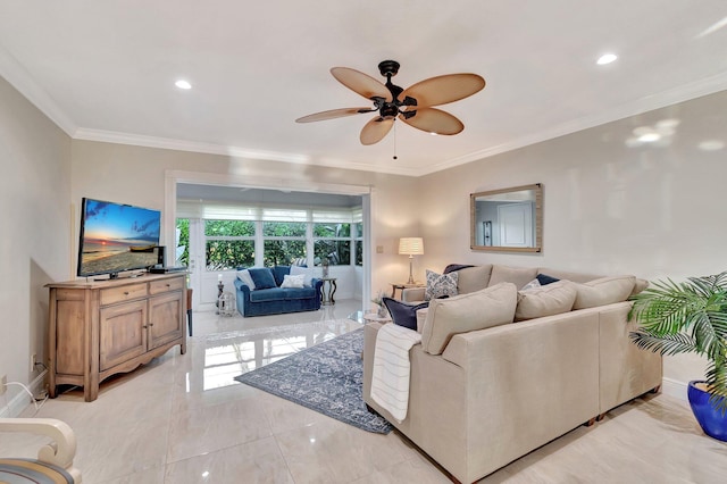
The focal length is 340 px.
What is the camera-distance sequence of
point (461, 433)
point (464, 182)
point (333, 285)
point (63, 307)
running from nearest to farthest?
point (461, 433) < point (63, 307) < point (464, 182) < point (333, 285)

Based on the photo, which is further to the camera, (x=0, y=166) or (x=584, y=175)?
(x=584, y=175)

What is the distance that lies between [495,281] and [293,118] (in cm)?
305

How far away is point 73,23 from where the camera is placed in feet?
6.42

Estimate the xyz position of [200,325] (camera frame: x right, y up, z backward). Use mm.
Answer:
(-2591, -1327, -5355)

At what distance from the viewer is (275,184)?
15.6 ft

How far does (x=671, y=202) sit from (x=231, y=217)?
259 inches

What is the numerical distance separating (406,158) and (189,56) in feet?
10.9

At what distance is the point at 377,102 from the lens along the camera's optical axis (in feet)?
7.44

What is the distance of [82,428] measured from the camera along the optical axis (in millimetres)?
2305

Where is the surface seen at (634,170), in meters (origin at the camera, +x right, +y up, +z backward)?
(2.52, 0.66, -3.13)

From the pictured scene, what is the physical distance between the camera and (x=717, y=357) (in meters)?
2.02

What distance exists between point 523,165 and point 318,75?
9.33ft

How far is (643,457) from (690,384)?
78cm

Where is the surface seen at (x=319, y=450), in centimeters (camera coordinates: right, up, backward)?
(-27, -127, -206)

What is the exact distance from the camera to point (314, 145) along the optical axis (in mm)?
4375

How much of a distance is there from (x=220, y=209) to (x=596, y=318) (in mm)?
6338

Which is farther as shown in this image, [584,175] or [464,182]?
[464,182]

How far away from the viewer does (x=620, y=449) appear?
207 centimetres

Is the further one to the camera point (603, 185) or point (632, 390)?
point (603, 185)

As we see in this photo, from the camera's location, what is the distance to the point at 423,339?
186 cm

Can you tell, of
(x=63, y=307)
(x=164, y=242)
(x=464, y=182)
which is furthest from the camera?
(x=464, y=182)

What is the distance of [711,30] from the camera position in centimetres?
204
